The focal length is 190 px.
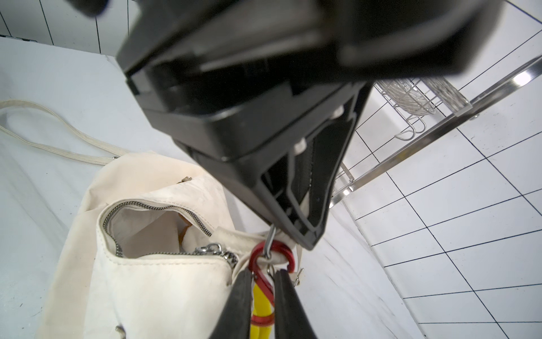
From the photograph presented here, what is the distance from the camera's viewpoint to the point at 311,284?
378 millimetres

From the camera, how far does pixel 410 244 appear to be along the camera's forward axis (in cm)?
47.9

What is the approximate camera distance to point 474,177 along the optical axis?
38.6 cm

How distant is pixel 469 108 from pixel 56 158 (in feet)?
1.691

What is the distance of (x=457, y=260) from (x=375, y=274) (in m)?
0.167

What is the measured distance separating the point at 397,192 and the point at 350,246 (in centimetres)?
17.8

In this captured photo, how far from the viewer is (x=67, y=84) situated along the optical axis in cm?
34.8

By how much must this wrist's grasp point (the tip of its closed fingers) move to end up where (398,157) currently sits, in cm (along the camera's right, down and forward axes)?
(19.5, -6.7, 17.9)

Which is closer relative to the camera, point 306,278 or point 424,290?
point 306,278

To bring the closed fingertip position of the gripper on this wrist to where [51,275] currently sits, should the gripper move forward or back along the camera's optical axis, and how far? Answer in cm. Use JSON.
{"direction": "forward", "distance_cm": 12.7}

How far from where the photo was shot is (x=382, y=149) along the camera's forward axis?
505 millimetres

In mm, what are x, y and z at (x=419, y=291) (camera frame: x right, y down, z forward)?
(391, 284, 472)

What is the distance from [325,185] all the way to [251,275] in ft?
0.170

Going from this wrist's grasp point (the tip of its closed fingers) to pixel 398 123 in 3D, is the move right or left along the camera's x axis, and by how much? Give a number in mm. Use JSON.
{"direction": "right", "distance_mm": 333}

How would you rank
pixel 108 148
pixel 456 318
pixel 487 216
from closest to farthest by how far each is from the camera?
pixel 108 148 → pixel 487 216 → pixel 456 318

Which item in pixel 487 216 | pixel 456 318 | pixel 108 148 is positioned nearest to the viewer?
pixel 108 148

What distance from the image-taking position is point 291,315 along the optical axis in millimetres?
64

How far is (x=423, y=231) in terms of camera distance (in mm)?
458

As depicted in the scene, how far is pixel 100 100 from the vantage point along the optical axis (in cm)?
36.3

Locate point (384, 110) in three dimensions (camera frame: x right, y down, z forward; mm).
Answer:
(311, -141, 487)

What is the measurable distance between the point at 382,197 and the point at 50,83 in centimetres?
75.5

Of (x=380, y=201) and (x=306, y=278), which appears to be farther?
(x=380, y=201)

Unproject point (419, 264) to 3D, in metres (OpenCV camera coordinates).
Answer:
(0.387, 0.219, 0.469)

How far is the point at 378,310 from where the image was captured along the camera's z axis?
0.426 meters

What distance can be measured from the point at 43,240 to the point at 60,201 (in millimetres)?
50

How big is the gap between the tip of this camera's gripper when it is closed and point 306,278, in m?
0.333

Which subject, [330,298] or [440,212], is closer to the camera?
[330,298]
